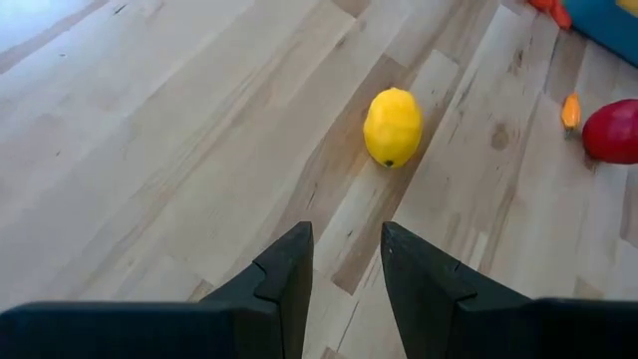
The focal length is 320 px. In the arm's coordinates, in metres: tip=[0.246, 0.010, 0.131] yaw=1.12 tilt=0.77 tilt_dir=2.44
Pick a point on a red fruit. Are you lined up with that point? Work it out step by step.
Red fruit: at (610, 130)
Spot straight below the gripper: (290, 279)
Offset right in the image ≈ 0.315 m
Offset up in the image ≈ 0.149 m
Image right, in the arm's axes = (cos(yaw), sin(yaw)) = (cos(1.12), sin(1.12)) = (0.436, 0.900)
Image up, in the arm's axes = (-sin(yaw), cos(yaw)) = (-0.900, 0.436)
Move = offset right × image right + offset up × image up = 0.315 × (0.436, 0.900) + 0.149 × (-0.900, 0.436) = (0.003, 0.348) m
New position = tip + move = (0.246, 0.010) + (0.003, 0.348) = (0.249, 0.358) m
Distance to move = √(0.003² + 0.348²) = 0.348 m
Lined up (within 0.02 m)? 0.348 ≥ 0.02, so no
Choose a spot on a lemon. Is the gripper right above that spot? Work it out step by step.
Lemon: at (393, 125)
Spot straight below the gripper: (290, 279)
Offset right in the image ≈ 0.069 m
Offset up in the image ≈ 0.114 m
Image right, in the arm's axes = (cos(yaw), sin(yaw)) = (cos(1.12), sin(1.12)) = (0.436, 0.900)
Image up, in the arm's axes = (-sin(yaw), cos(yaw)) = (-0.900, 0.436)
Move = offset right × image right + offset up × image up = 0.069 × (0.436, 0.900) + 0.114 × (-0.900, 0.436) = (-0.073, 0.112) m
New position = tip + move = (0.246, 0.010) + (-0.073, 0.112) = (0.173, 0.122) m
Distance to move = √((-0.073)² + 0.112²) = 0.134 m
Lined up (within 0.02 m)? 0.134 ≥ 0.02, so no
